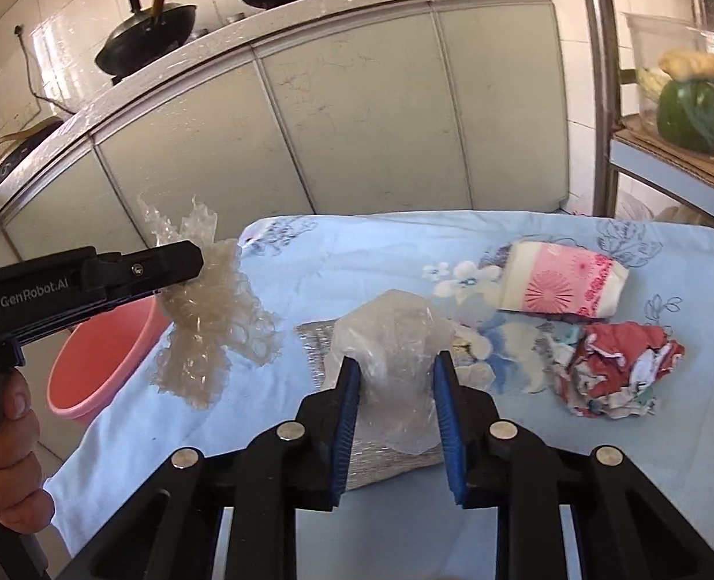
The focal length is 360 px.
- Distance, the point at 473,567 to the shelf rack at 596,64, in cm? A rough figure will do. Spell it out.
- fifty centimetres
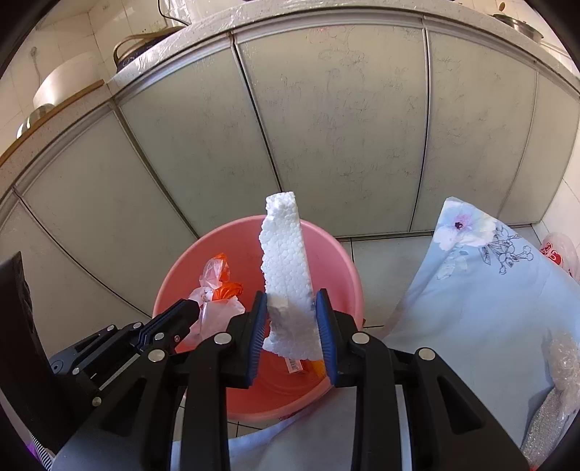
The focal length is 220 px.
- Distance, the point at 227,127 to the white foam block at 286,260, in cm? A rough figure will do. Spell it out.
- forty-seven centimetres
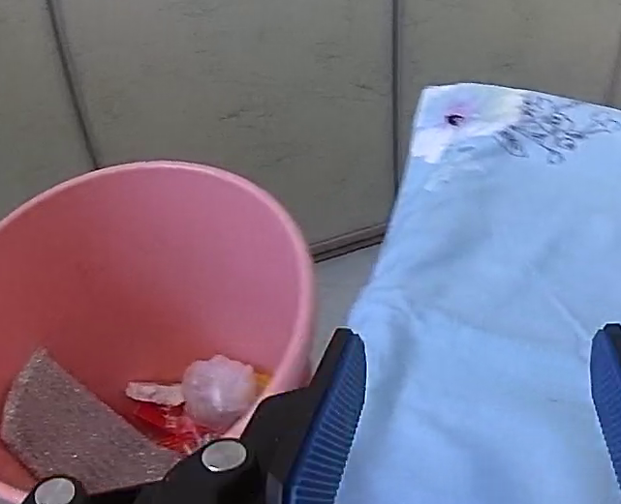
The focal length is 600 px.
- Distance, the pink bin at 119,252 to the blue floral cloth at 584,311, in cm? A rough figure will do. Spell it out.
- thirty centimetres
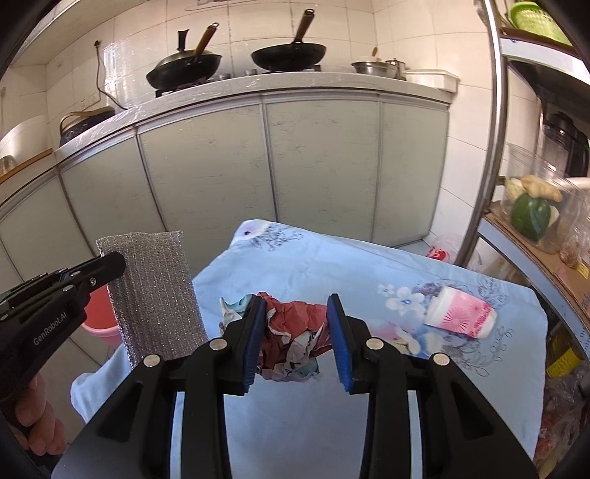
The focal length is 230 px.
- Distance, the table at 332,273 to the cup at 459,311, in cm? A rough figure will do. Spell it out.
- eighteen centimetres
